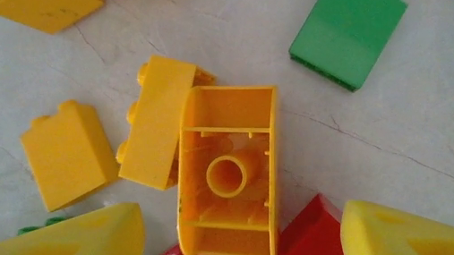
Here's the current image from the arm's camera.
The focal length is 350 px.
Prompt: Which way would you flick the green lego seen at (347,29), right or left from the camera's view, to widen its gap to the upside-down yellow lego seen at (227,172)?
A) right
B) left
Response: A)

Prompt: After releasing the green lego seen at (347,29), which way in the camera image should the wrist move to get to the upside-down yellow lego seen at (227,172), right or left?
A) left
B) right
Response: A)

